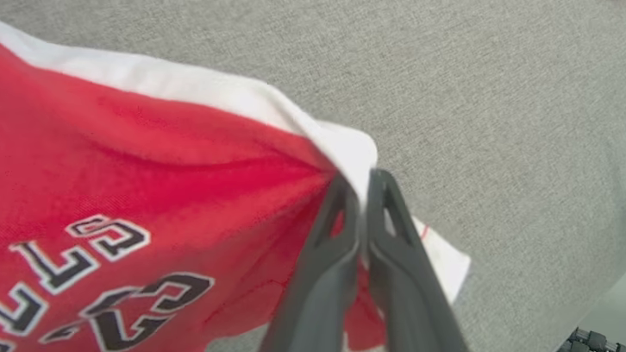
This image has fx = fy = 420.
the spot at (594, 40) rearward offset from the spot at (493, 185) ... 6 centimeters
depth of the spot at (345, 110) ... 22 centimeters
greater camera distance (the spot at (621, 42), the spot at (37, 12)) ... the spot at (621, 42)
distance from camera to the spot at (71, 14) ... 19 centimeters
spatial distance the spot at (18, 13) to the spot at (621, 42) ... 41 centimeters
the spot at (18, 13) depth value ... 18 centimeters
